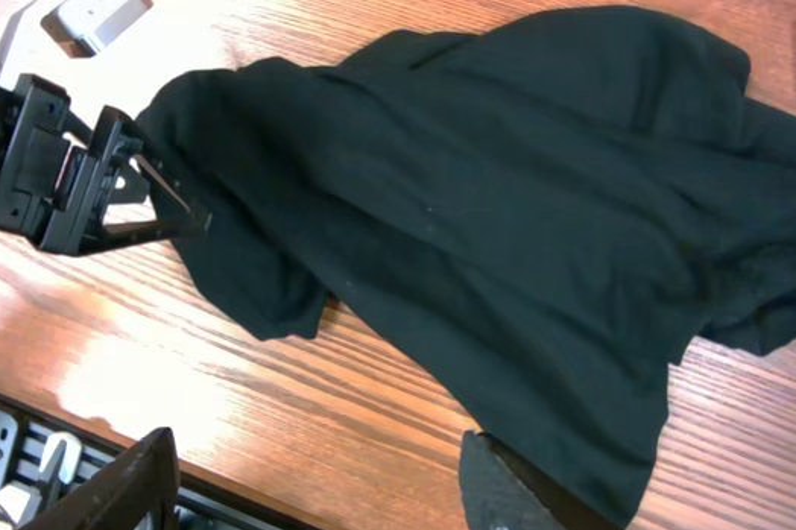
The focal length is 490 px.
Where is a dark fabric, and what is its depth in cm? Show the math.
Position in the image: (532, 184)
Opposite edges: (252, 64), (785, 341)
Apparent size = √((785 − 252)² + (341 − 64)²) = 601 px
Real size ≈ 39.4 cm
Distance = focal length × real size ÷ apparent size = 490 × 39.4 ÷ 601 = 32.1 cm
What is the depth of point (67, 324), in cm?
40.2
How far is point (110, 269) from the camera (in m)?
0.39
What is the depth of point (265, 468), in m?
0.39
